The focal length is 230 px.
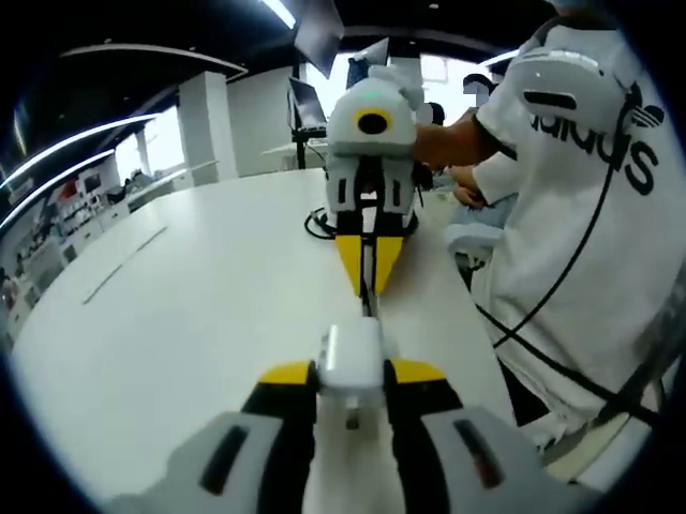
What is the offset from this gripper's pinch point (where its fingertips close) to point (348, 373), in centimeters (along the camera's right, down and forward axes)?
(0.4, 0.8, -2.3)

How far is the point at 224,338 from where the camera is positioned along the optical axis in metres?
0.16

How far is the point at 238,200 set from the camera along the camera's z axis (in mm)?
518

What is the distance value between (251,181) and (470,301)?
75.9 centimetres

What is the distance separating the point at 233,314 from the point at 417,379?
0.17m

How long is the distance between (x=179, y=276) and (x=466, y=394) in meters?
0.34

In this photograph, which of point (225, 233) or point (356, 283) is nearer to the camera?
point (356, 283)

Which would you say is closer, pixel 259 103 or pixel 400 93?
pixel 400 93

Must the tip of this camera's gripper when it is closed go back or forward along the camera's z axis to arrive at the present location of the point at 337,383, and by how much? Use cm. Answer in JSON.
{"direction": "back", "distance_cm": 2.5}

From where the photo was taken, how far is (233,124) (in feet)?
14.14

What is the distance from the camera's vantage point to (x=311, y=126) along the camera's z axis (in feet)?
2.59

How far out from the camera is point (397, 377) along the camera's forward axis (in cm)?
9.1

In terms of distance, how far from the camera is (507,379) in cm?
19.8

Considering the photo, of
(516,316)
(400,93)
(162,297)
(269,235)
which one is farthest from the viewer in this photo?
(269,235)

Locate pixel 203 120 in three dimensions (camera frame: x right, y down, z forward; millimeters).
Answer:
(-2688, -2539, 3008)

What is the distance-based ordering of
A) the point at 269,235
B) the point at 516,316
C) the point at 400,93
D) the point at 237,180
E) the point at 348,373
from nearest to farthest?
the point at 348,373 → the point at 400,93 → the point at 516,316 → the point at 269,235 → the point at 237,180

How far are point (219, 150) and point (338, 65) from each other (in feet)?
9.61

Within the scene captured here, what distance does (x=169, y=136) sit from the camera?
3632 mm

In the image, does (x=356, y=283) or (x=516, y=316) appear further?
(x=516, y=316)

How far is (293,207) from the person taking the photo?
0.42 meters

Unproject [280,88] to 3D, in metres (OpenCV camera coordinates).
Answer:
(-1.494, -3.767, 3.870)

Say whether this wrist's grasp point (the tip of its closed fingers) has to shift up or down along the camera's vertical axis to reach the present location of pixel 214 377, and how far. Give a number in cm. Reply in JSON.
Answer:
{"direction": "down", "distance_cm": 4.1}

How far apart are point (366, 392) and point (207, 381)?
121 mm

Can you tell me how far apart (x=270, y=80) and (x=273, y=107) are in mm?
718

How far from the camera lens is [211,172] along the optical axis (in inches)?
137.28

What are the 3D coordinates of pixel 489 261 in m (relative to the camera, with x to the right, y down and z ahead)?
(0.300, 0.012, 0.408)

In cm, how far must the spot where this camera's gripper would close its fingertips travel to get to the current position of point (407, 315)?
7.6
